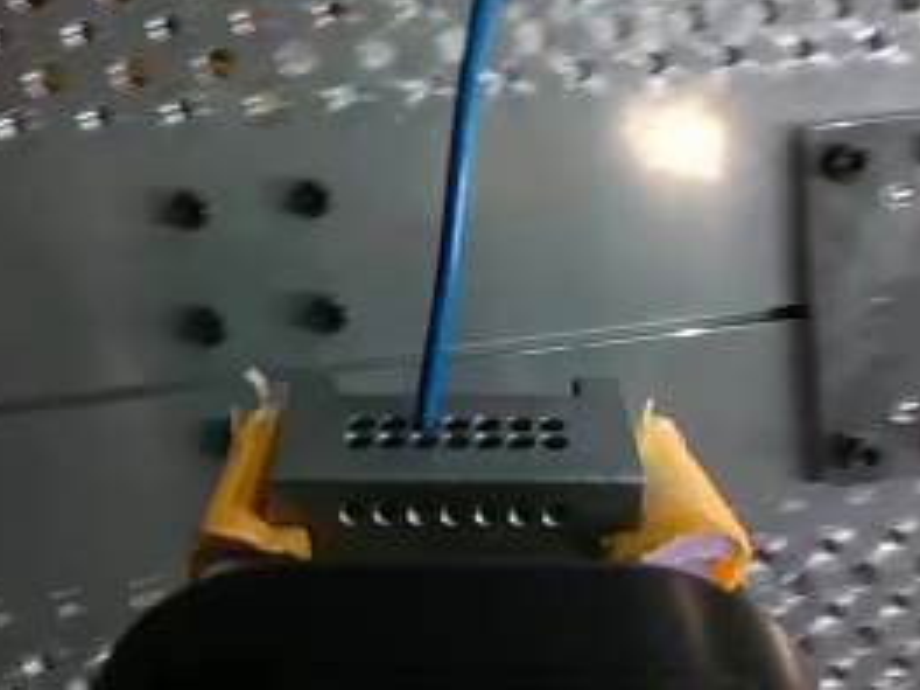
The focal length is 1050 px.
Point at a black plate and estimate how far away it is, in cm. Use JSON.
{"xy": [897, 299], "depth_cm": 28.7}
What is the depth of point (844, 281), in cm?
28.4
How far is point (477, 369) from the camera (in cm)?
28.0
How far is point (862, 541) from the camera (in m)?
0.30
